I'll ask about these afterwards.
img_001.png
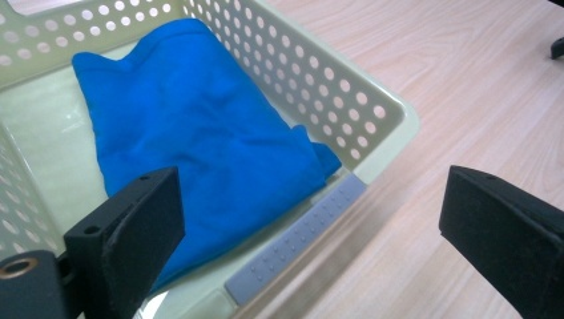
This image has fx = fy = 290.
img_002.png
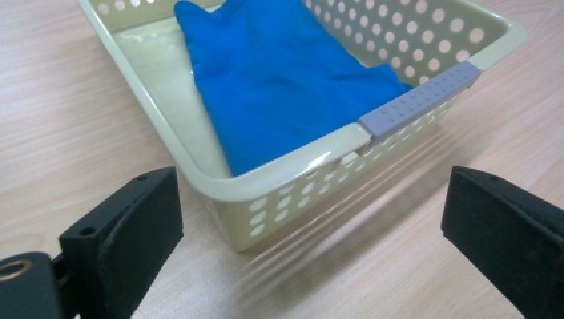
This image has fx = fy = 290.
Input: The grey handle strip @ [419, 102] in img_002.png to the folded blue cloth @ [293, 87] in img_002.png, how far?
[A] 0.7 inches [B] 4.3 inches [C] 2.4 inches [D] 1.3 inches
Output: B
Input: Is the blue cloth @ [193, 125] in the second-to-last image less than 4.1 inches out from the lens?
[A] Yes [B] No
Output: B
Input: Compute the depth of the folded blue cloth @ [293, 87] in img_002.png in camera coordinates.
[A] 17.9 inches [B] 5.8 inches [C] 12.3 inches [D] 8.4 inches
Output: D
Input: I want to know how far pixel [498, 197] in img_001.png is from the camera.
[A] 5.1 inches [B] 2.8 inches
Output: B
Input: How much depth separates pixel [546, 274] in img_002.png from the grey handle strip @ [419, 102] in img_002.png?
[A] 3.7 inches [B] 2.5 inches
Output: B
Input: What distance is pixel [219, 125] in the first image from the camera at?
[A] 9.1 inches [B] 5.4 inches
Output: A
